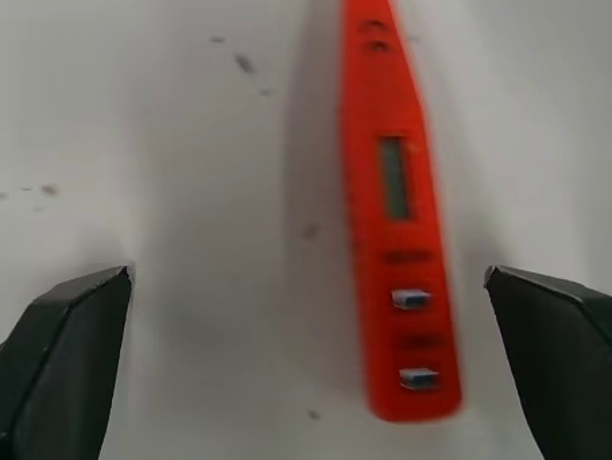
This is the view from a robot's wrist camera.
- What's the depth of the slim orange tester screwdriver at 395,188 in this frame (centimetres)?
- 9.8 cm.
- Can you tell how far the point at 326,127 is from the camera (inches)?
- 4.2 in.
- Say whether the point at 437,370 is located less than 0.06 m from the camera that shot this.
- No.
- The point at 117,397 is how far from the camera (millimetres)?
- 96 mm.
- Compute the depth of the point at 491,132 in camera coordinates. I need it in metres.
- 0.111 m.
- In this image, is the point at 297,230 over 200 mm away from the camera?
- No.
